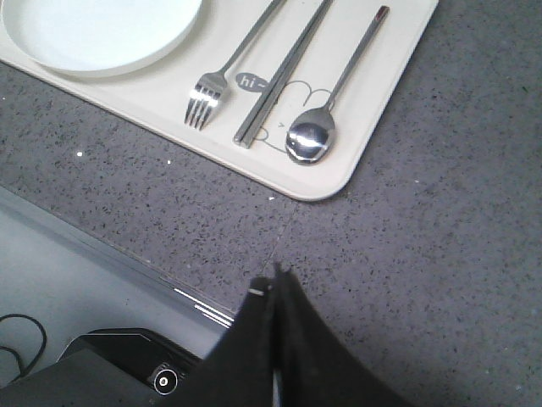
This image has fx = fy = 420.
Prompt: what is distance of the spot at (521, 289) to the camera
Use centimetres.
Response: Roughly 29.0 centimetres.

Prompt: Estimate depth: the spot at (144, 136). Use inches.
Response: 13.6 inches, roughly.

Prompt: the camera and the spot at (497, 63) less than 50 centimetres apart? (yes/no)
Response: Yes

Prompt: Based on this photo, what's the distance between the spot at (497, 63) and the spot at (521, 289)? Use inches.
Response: I'd say 7.8 inches.

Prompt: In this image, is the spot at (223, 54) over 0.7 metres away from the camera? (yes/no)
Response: No

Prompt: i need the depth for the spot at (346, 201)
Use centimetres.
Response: It's 32.0 centimetres away.

